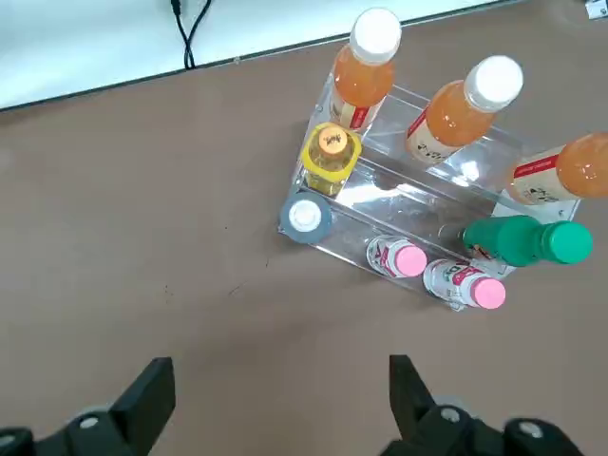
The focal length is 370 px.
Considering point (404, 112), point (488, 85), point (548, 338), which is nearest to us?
point (488, 85)

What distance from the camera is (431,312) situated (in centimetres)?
66.6

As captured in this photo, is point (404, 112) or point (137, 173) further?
point (137, 173)

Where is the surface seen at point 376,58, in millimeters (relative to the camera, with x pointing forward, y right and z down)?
(300, 59, -141)

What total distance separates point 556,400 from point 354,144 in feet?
2.011

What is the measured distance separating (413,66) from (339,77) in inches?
14.83

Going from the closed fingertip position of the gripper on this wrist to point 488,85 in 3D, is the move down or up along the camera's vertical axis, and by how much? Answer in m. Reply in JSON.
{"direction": "up", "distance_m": 0.167}

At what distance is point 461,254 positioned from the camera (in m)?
0.586

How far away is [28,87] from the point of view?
70.0 cm

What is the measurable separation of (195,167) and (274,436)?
20.37 inches

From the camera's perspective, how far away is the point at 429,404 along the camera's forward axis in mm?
105

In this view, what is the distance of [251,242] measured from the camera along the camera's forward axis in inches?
26.72

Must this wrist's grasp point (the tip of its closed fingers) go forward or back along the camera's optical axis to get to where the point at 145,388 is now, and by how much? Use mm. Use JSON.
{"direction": "back", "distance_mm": 39}

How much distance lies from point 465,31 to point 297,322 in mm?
614

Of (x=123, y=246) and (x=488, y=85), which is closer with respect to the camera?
(x=488, y=85)

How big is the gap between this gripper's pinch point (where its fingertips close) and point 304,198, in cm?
32.7

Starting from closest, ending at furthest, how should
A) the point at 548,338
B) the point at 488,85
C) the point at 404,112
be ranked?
the point at 488,85
the point at 404,112
the point at 548,338

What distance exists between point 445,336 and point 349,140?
45.4cm

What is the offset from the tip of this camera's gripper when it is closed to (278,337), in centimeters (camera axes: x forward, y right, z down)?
(51.9, -4.0, 14.4)

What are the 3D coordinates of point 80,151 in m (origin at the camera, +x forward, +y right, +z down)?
(0.693, -0.427, -0.148)

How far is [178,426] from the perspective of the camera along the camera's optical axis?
67.8 centimetres

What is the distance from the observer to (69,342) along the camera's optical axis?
2.255ft

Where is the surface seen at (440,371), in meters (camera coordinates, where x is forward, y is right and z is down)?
(0.663, 0.245, 0.258)

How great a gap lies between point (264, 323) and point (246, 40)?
528 mm

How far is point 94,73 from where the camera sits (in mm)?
695

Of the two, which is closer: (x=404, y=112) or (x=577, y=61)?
(x=404, y=112)

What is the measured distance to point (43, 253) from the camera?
691mm
